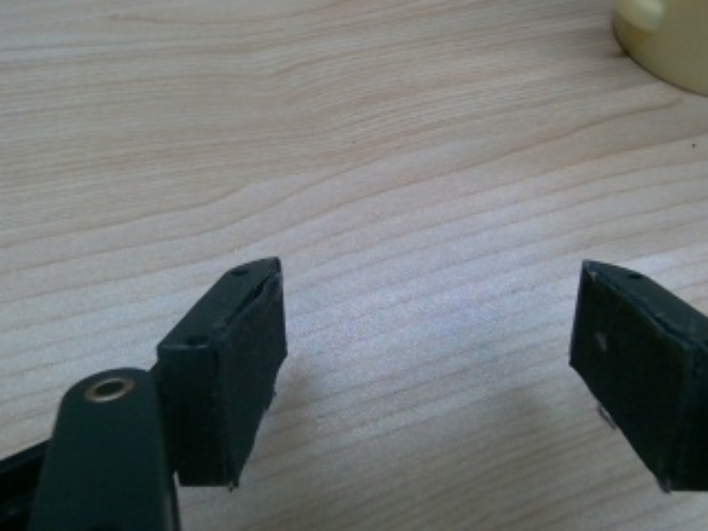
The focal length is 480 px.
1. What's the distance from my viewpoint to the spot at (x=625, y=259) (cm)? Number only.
13.2
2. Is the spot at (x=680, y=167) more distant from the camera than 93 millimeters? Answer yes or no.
Yes.
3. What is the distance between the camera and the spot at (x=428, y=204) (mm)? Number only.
142
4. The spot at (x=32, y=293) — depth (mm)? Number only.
127
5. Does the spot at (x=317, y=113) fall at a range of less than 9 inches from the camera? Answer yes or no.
Yes.
